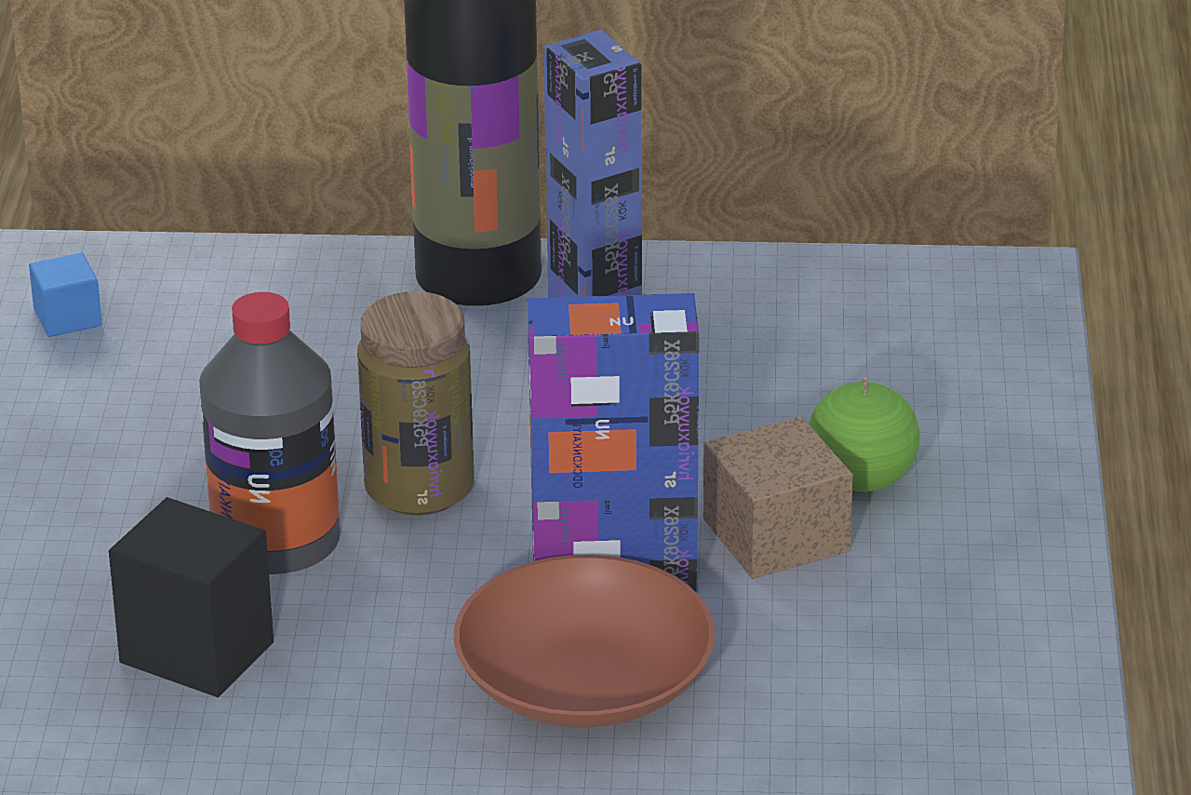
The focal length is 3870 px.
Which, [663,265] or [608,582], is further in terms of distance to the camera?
[663,265]

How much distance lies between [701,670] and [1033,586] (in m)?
0.211

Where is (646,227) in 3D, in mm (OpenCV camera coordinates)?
(36, -120, 2734)

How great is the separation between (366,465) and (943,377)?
348 millimetres

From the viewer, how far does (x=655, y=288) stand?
231.6cm

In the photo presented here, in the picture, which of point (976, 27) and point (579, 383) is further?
point (976, 27)

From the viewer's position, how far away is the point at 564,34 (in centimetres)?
264.9

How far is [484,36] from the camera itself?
2200mm

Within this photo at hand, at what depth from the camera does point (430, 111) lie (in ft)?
7.334

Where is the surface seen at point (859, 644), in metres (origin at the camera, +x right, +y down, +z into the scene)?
(0.138, 0.129, 2.028)

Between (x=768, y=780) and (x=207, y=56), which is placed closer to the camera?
(x=768, y=780)

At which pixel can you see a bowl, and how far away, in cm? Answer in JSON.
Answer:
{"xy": [583, 639], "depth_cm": 202.8}

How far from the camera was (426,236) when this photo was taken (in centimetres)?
228.9

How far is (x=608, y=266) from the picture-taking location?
222.1 centimetres

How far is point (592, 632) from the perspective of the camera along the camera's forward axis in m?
2.032

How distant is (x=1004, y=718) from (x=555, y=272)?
430 mm

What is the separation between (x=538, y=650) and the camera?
202.0cm

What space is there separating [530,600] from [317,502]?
13.1cm
